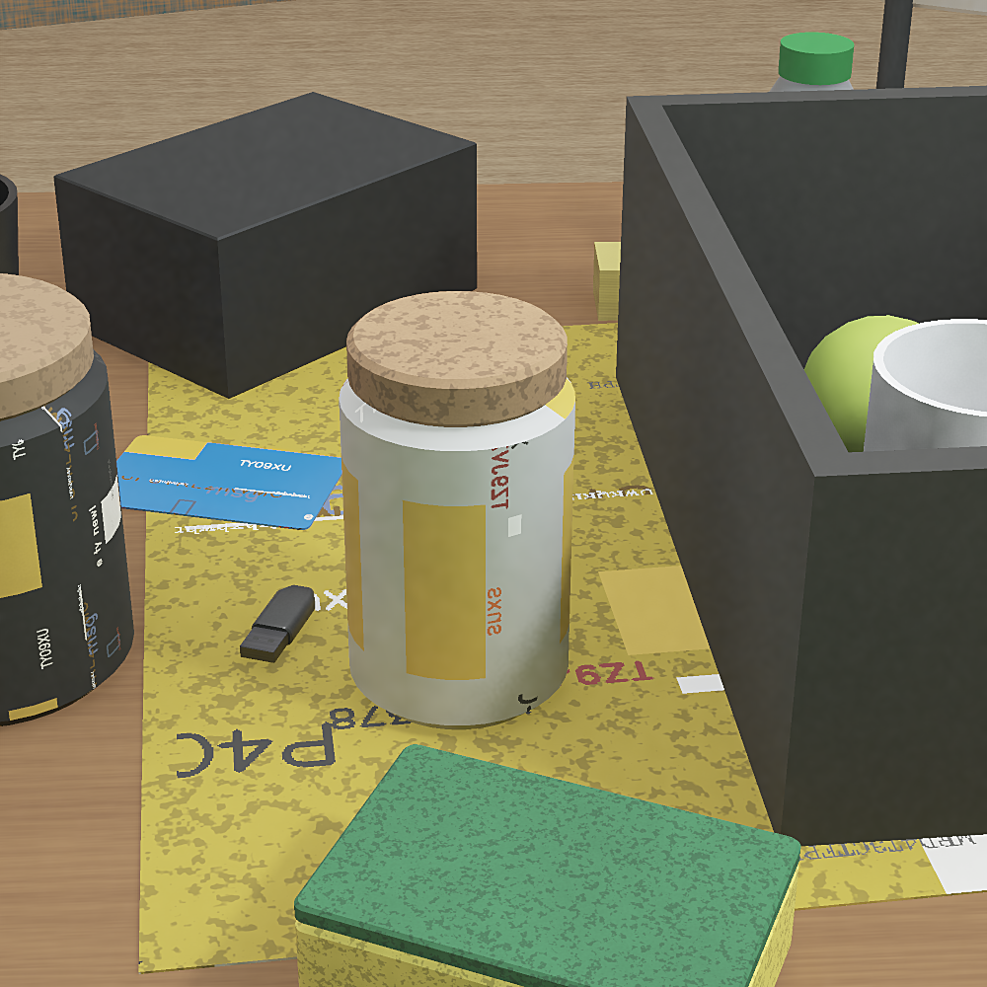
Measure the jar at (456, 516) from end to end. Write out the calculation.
True size ≈ 13.2 cm
Edges: (456, 291), (456, 728)
Size in pixels = 728 − 291 = 437 px
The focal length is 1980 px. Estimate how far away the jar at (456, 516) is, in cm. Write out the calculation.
Depth = focal length × true size ÷ size in pixels = 1980 × 13.2 ÷ 437 = 59.8 cm
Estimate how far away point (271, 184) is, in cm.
81.6
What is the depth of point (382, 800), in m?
0.521
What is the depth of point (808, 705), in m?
0.535
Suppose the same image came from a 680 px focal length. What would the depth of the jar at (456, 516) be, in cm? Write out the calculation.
Depth = focal length × true size ÷ size in pixels = 680 × 13.2 ÷ 437 = 20.5 cm
